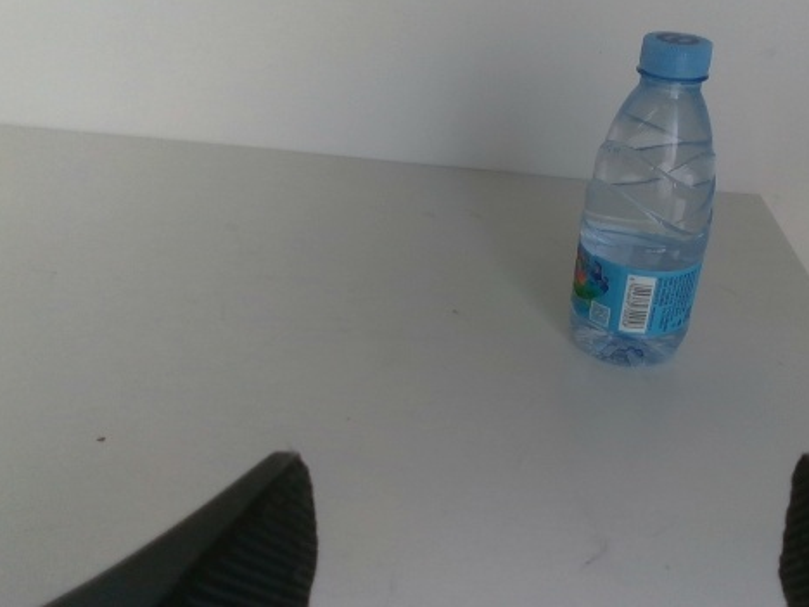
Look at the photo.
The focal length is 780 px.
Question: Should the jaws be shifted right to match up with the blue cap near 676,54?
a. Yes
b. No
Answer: a

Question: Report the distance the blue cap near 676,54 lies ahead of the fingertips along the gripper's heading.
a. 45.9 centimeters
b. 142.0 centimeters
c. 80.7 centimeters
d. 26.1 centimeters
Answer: d

